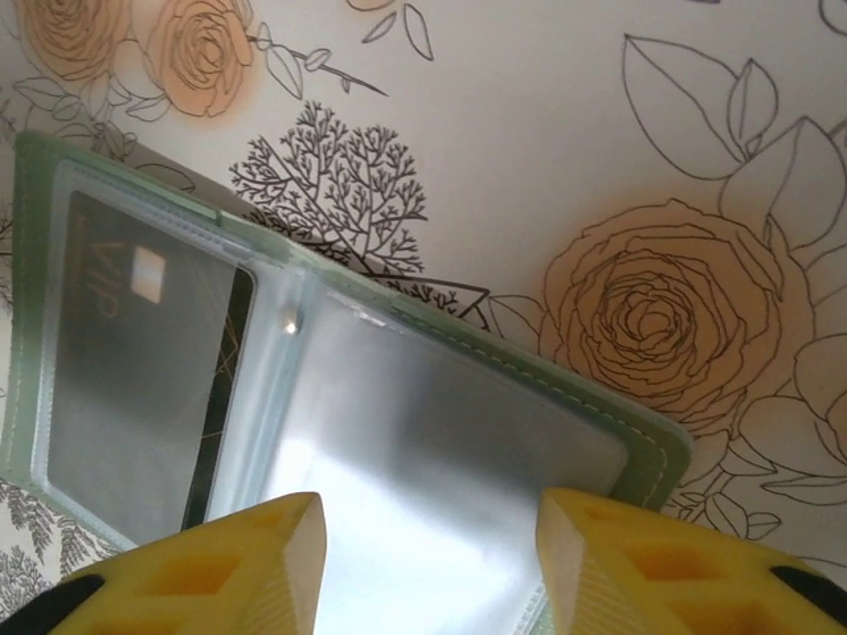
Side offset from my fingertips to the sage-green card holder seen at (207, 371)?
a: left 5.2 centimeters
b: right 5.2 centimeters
a
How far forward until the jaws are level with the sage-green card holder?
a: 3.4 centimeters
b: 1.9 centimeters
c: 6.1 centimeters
a
